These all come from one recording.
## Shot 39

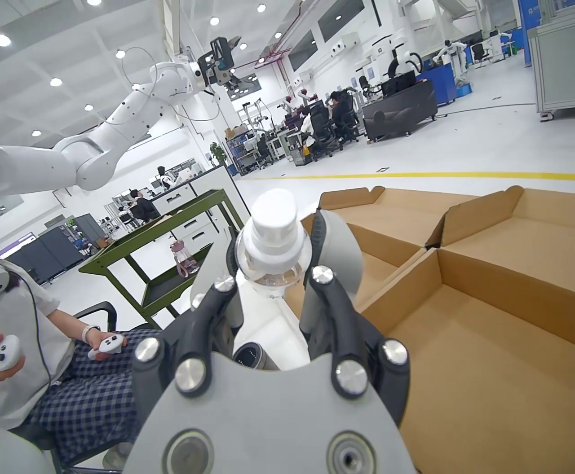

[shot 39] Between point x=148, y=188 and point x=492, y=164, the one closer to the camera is point x=492, y=164.
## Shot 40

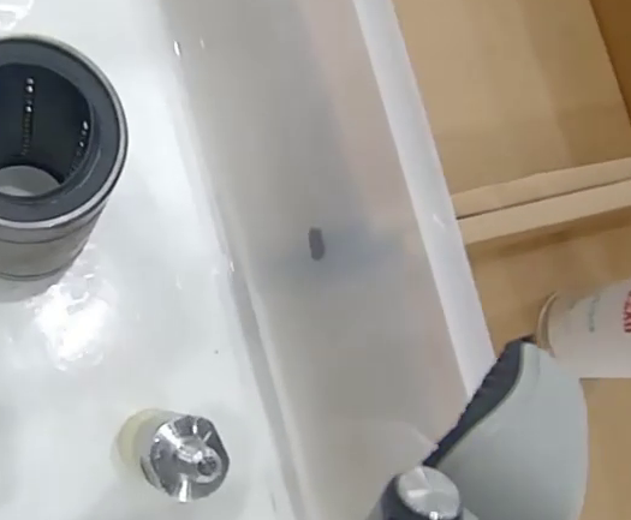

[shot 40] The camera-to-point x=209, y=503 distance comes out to 0.2 m.
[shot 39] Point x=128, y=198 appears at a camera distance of 5.7 m.
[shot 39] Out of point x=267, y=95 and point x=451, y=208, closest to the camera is point x=451, y=208.
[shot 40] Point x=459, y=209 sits 0.2 m from the camera.
